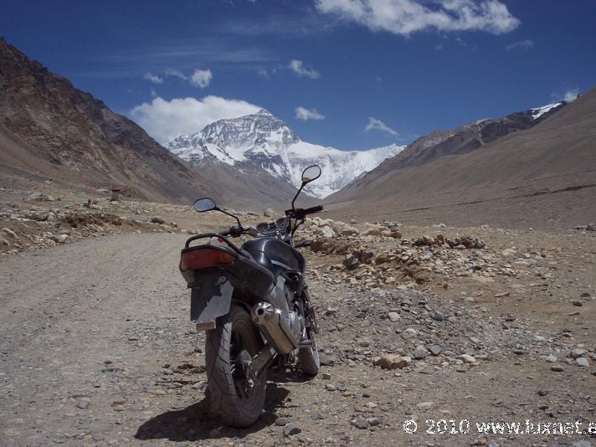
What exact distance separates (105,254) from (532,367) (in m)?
9.81

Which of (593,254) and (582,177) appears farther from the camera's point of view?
(582,177)

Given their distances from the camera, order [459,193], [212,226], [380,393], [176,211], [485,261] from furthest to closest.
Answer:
[459,193] → [176,211] → [212,226] → [485,261] → [380,393]

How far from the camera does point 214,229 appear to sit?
884 inches

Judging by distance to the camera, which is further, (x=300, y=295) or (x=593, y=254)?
(x=593, y=254)

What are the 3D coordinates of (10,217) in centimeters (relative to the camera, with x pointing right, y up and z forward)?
(-750, 16, 1443)

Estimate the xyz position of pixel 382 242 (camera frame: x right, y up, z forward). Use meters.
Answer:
(1.93, -0.43, 12.58)

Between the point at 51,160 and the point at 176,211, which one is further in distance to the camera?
the point at 51,160

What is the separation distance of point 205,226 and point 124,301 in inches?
615

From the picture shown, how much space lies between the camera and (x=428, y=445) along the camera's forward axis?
368 centimetres

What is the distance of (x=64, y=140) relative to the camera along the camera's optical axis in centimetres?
7661

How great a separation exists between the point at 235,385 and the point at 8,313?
15.2 feet

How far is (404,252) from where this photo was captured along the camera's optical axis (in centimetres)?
1057

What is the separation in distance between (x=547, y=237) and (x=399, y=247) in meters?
4.31

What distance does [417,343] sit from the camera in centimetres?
590

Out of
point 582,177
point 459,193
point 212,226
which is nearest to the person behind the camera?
point 212,226

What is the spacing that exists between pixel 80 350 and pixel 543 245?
9.48 metres

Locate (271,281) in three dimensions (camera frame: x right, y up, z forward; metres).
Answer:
(-0.20, -0.45, 4.21)

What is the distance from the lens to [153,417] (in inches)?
162

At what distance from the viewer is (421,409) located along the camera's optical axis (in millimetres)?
4308

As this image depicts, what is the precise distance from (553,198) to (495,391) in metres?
43.0

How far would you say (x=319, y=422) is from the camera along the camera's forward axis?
4.11m

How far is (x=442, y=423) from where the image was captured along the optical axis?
403 centimetres
